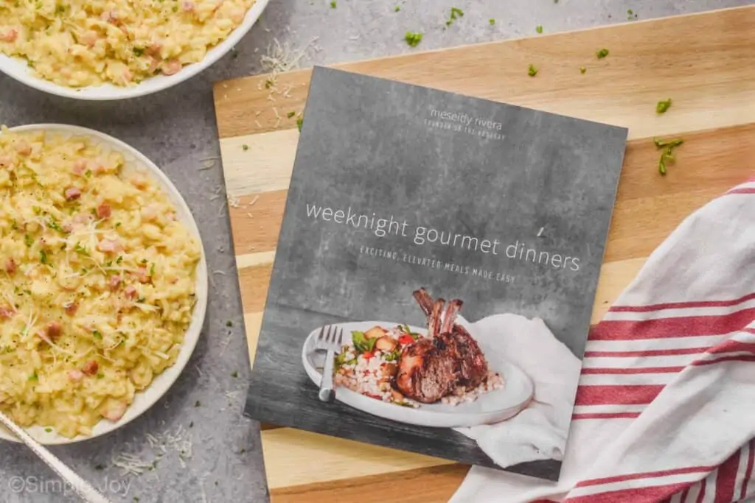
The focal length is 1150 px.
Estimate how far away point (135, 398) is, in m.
0.748
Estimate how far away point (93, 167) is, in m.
0.746
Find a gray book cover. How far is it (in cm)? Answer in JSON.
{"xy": [436, 272], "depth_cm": 76.0}
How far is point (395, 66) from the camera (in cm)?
76.8
